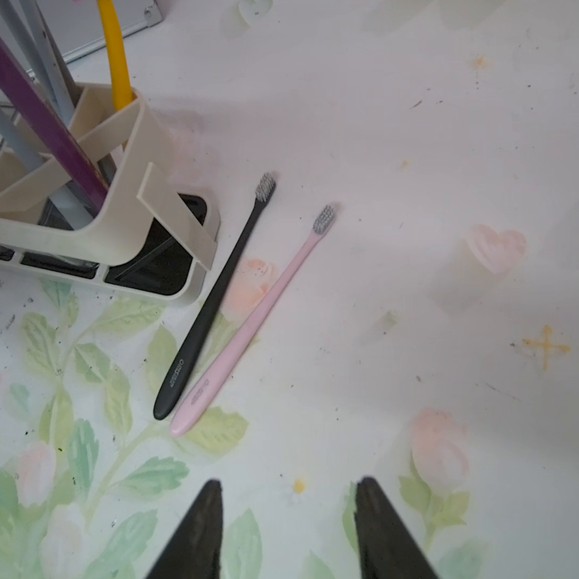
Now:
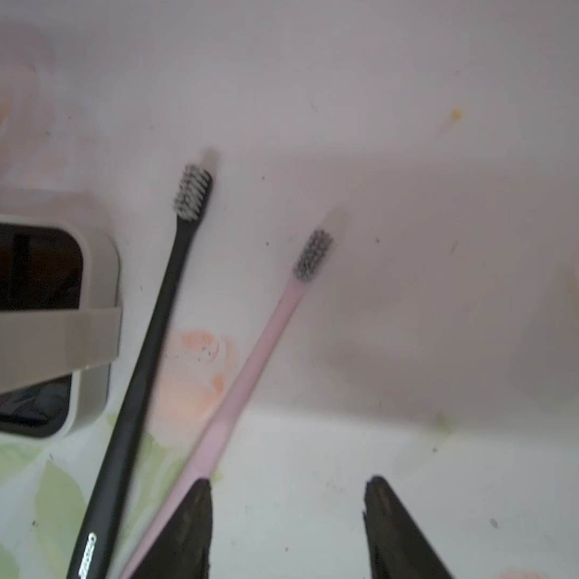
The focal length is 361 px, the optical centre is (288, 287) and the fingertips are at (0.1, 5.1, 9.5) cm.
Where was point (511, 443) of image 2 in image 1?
[429, 332]
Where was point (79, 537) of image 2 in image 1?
[172, 363]
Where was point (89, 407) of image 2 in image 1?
[193, 289]
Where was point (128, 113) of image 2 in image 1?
[237, 152]
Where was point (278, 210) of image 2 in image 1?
[308, 201]
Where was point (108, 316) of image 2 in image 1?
[211, 244]
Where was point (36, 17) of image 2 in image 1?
[199, 109]
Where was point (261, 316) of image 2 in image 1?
[293, 252]
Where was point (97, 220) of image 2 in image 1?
[213, 201]
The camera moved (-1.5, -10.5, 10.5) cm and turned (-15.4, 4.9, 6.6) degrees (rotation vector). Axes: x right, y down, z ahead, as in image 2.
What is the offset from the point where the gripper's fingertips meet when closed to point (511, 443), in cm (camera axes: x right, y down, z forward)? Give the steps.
Match in image 1: (429, 332)
Lens distortion: small
Without the rotation = (429, 332) rotated by (15.4, -4.9, -6.6) degrees = (394, 220)
Parallax in y = 220 - 443 = -223 px
Pixels from centre = 220 - 287 = -67 px
Depth = (focal length * move down - pixels from centre * move ahead) / parallax = (361 * (-10.5) - (-67) * 10.5) / (-223) = (-3790.5 - (-703.5)) / (-223) = -3087 / (-223) = 13.8 cm
Right of the camera ~ 8.5 cm
Down from the camera ~ 5.6 cm
Offset = (right, down, depth) - fingertips = (8.5, 5.6, 13.8) - (0.1, 5.1, 9.5) = (8.4, 0.5, 4.3) cm
Would closing now pinch that exact spot? no
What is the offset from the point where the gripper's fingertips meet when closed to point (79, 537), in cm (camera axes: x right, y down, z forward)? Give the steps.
Match in image 1: (172, 363)
Lens distortion: small
Without the rotation = (172, 363) rotated by (15.4, -4.9, -6.6) degrees = (144, 280)
Parallax in y = 280 - 537 = -257 px
Pixels from centre = 280 - 287 = -7 px
Depth = (focal length * move down - pixels from centre * move ahead) / parallax = (361 * (-10.5) - (-7) * 10.5) / (-257) = (-3790.5 - (-73.5)) / (-257) = -3717 / (-257) = 14.5 cm
Right of the camera ~ -8.4 cm
Down from the camera ~ 9.4 cm
Offset = (right, down, depth) - fingertips = (-8.4, 9.4, 14.5) - (0.1, 5.1, 9.5) = (-8.5, 4.3, 5.0) cm
Would closing now pinch that exact spot? no
